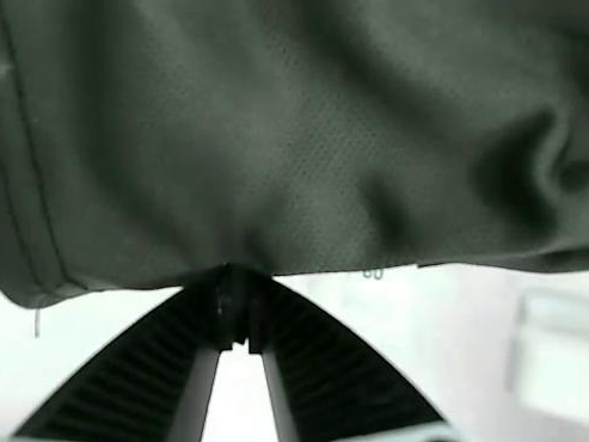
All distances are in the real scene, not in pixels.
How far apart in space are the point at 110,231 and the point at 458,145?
77mm

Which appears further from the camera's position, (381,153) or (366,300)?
(366,300)

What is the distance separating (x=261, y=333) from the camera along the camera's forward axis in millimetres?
116

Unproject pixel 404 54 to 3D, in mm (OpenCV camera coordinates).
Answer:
(22, -33, 108)

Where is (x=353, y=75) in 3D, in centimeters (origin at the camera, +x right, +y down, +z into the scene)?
(1.2, -3.0, 11.1)

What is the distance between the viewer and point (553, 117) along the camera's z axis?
116 mm

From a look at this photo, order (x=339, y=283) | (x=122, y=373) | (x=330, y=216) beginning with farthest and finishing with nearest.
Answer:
1. (x=339, y=283)
2. (x=330, y=216)
3. (x=122, y=373)

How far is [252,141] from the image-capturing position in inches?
4.36

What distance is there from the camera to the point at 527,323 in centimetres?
15.3

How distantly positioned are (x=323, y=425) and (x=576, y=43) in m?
0.092

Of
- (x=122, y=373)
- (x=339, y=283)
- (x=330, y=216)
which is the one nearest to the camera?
(x=122, y=373)

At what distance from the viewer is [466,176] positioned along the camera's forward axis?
119 millimetres

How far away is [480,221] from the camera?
0.394ft

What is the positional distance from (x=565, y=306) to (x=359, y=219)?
7.2 centimetres

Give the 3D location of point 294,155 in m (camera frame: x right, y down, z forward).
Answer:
(0.000, -0.014, 0.113)

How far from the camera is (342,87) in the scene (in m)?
0.112

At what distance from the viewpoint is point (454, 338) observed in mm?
155

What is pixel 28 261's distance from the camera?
0.370 feet

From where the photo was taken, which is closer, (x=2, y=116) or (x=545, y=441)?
(x=2, y=116)

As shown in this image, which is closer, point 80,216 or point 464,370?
point 80,216

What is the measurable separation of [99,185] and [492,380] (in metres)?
0.123

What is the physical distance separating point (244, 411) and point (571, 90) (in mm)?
122
